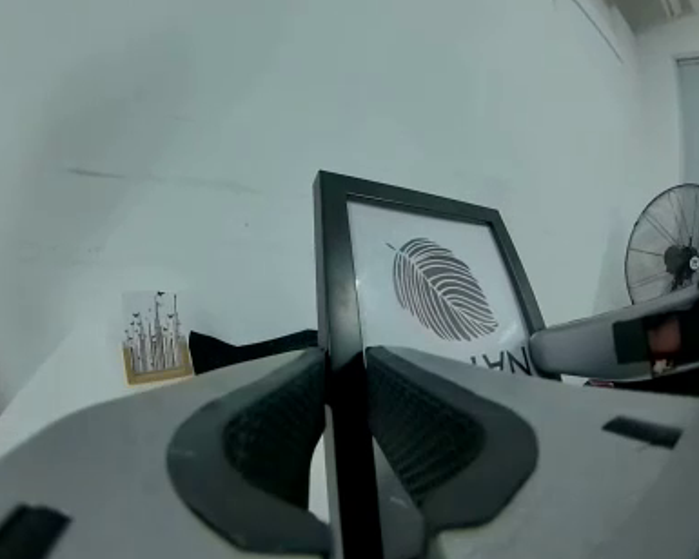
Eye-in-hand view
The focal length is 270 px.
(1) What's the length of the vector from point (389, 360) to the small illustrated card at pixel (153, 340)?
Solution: approx 44.0 centimetres
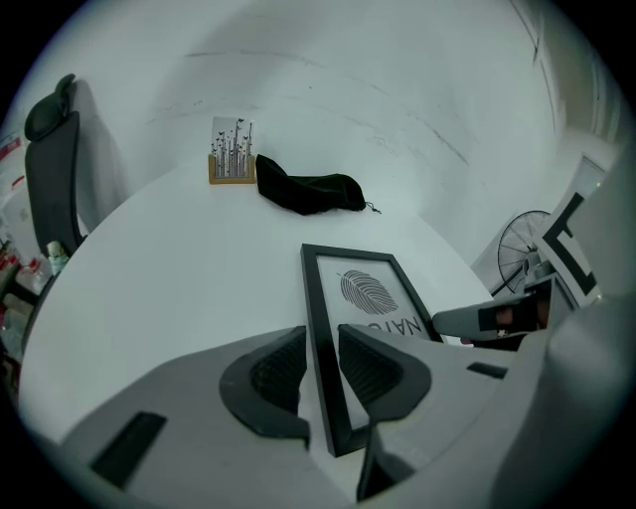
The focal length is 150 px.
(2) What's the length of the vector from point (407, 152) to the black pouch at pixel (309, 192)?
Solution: approx 40.2 centimetres
